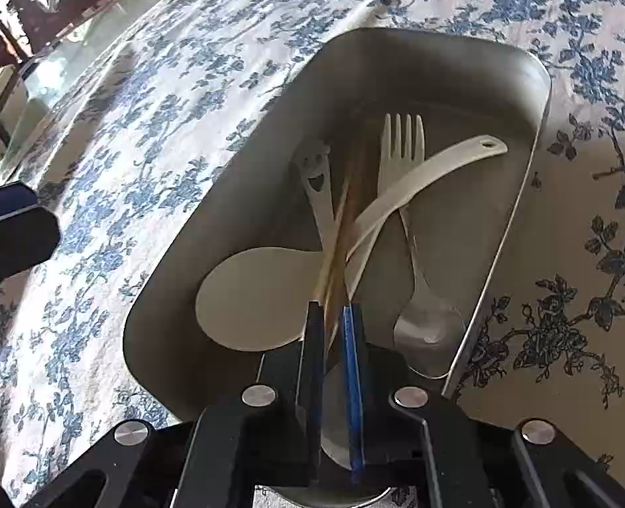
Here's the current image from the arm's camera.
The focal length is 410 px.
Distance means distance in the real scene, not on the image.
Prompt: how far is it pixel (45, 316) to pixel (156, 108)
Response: 19.9 cm

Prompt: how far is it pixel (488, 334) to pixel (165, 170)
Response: 23.6 cm

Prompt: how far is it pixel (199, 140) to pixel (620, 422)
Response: 30.4 cm

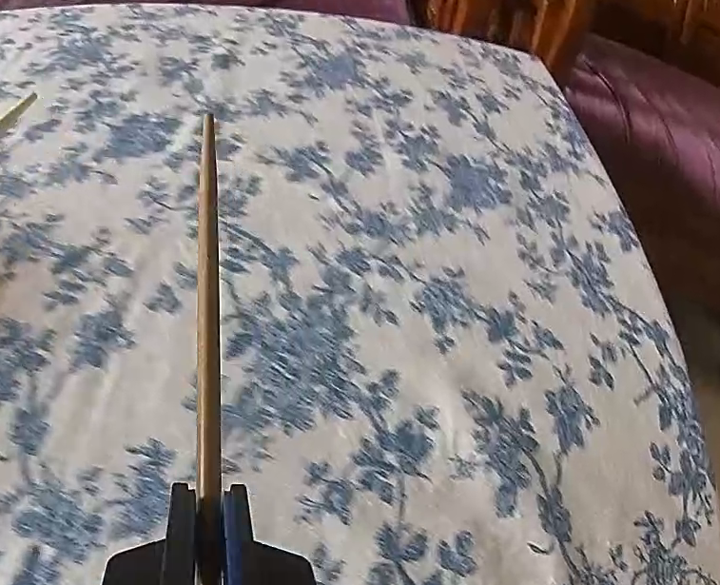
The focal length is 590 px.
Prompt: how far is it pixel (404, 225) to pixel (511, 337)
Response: 9.3 cm

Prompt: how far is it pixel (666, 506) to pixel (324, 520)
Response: 17.2 cm

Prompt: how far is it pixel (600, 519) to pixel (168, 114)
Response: 37.3 cm

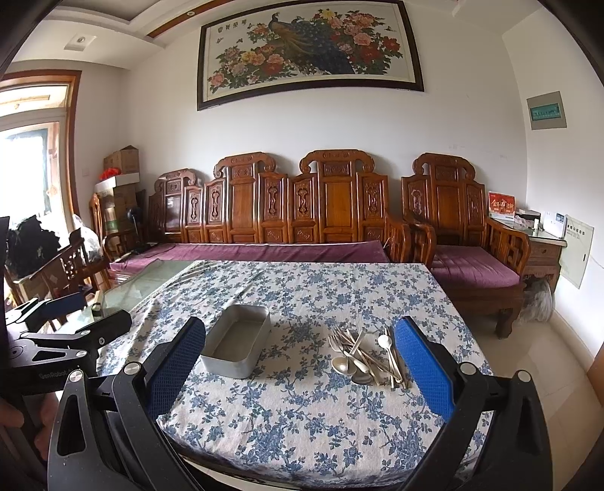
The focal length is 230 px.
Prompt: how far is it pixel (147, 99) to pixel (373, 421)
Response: 282.9 cm

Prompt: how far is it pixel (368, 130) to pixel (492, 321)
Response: 153.2 cm

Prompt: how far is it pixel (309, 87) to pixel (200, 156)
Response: 104.6 cm

